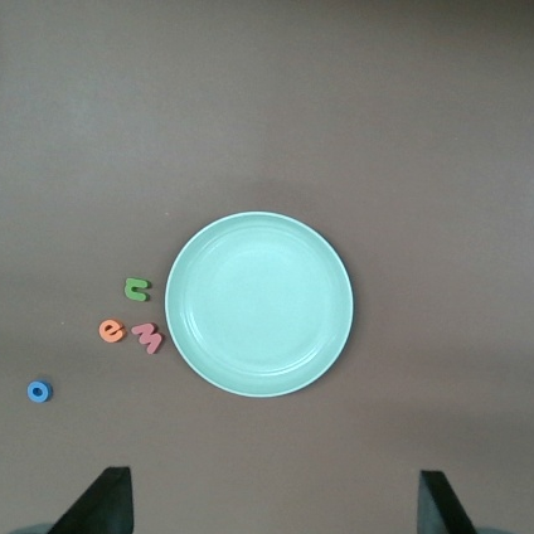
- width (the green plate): 19.8 cm
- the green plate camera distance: 53.2 cm
